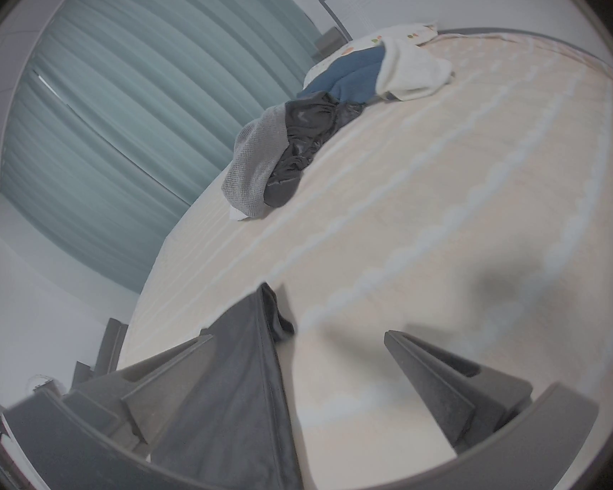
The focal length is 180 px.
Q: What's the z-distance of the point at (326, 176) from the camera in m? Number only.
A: 0.258
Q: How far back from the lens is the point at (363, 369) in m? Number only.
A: 0.107
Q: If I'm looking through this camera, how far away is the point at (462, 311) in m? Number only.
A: 0.090
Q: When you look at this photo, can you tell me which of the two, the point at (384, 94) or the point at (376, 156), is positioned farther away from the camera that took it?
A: point at (384, 94)
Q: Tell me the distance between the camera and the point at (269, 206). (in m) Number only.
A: 0.318
